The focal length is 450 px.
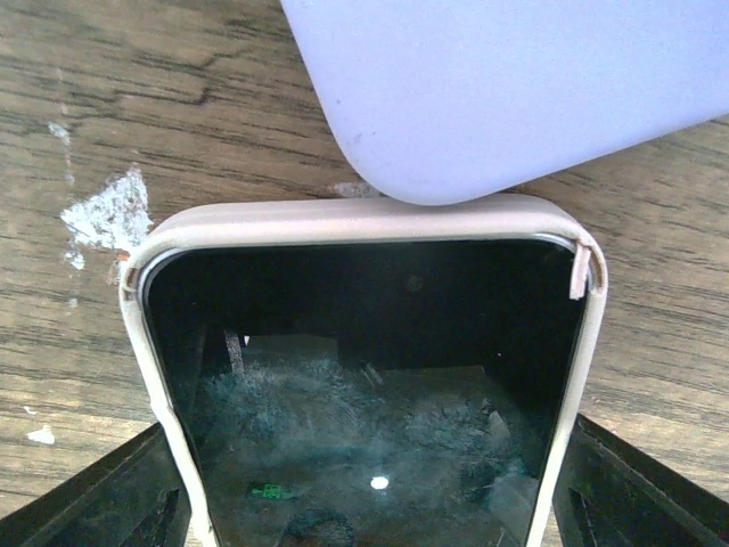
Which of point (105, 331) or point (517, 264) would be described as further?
point (105, 331)

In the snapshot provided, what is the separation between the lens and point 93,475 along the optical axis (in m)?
0.065

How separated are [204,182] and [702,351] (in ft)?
0.331

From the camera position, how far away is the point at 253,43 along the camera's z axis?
0.062 m

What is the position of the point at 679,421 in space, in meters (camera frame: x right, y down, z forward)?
(0.070, 0.032, 0.100)

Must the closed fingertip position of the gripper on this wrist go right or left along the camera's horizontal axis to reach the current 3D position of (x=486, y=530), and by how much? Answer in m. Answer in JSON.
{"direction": "right", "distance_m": 0.025}

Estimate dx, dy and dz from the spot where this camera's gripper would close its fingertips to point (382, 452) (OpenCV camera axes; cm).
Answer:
(0.2, -0.2, -1.2)

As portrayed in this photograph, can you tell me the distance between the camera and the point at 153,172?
70mm

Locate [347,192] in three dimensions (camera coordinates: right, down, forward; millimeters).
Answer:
(-3, -14, 73)

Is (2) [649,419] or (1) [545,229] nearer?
(1) [545,229]

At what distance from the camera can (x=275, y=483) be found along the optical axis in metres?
0.087

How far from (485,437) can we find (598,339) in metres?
0.030

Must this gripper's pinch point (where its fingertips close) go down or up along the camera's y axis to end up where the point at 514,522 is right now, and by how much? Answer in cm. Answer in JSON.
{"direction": "down", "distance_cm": 1.7}

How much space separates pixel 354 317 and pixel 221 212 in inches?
0.99

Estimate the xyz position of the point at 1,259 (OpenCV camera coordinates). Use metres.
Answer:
(-0.064, -0.003, 0.077)

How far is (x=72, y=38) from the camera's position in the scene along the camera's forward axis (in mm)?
61

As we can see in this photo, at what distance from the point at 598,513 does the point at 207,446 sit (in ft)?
0.228

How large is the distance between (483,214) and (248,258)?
34mm

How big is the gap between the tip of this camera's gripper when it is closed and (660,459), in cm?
7.1

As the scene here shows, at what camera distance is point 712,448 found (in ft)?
0.342

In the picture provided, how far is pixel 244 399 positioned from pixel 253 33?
0.057m

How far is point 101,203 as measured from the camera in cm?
7.2

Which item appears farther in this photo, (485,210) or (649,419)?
(649,419)

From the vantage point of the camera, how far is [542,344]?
71 mm

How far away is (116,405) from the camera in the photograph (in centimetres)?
9.4
